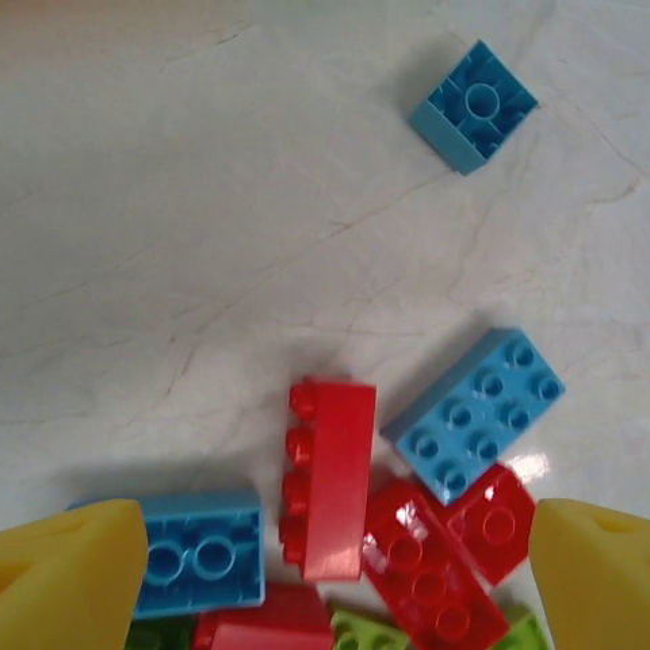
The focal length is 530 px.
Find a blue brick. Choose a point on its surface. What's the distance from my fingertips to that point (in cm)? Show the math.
Where the fingertips would meet: pixel (338, 527), depth ≈ 9.3 cm
Blue brick: pixel (478, 104), depth ≈ 19.2 cm
Forward = object depth - fingertip depth = 19.2 - 9.3 = 9.9 cm
Right of the fingertips ≈ 5.2 cm
Down from the fingertips ≈ -11.6 cm
Distance = √(forward² + right² + down²) = √(9.9² + 5.2² + (-11.6)²) = 16.1 cm
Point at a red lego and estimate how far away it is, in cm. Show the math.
Position in the image: (324, 490)
Edges: (317, 578), (334, 382)
Apparent size = √((334 - 317)² + (578 - 382)²) = 197 px
Physical size ≈ 6.2 cm
Depth = focal length · physical size / apparent size = 530 · 6.2 / 197 = 16.7 cm
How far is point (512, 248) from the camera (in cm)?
21.5
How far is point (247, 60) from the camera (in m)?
0.193
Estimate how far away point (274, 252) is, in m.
0.195
